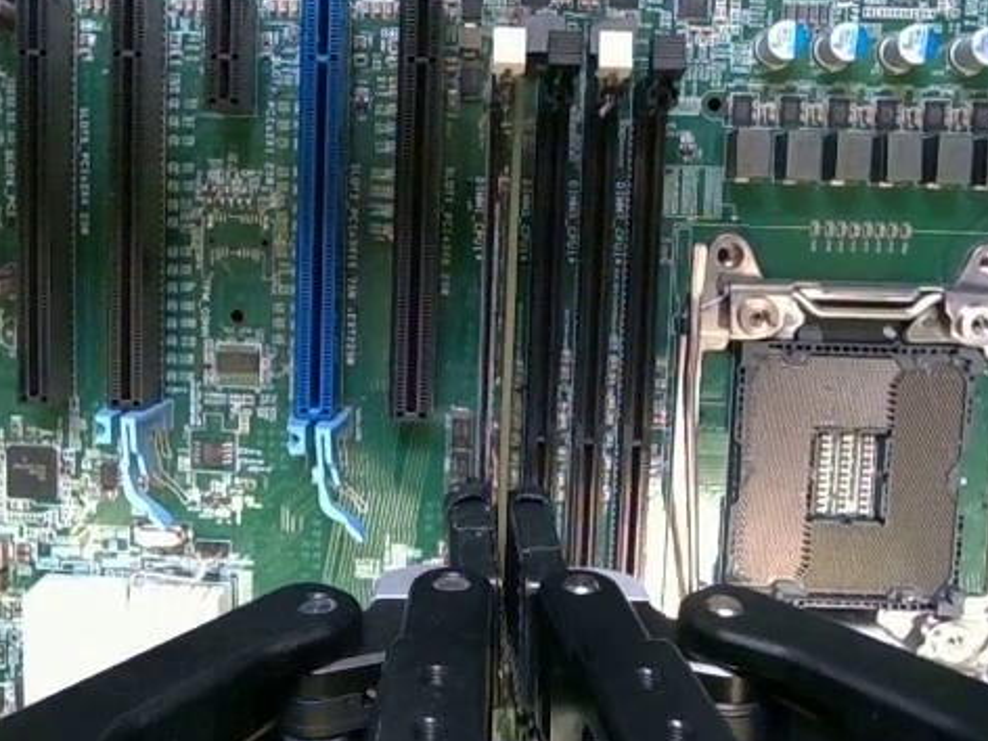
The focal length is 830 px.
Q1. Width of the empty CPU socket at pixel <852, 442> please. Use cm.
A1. 4.7cm or so.

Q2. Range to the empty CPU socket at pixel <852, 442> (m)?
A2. Somewhere near 0.179m.

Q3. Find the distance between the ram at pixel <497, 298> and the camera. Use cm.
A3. 18.0cm.

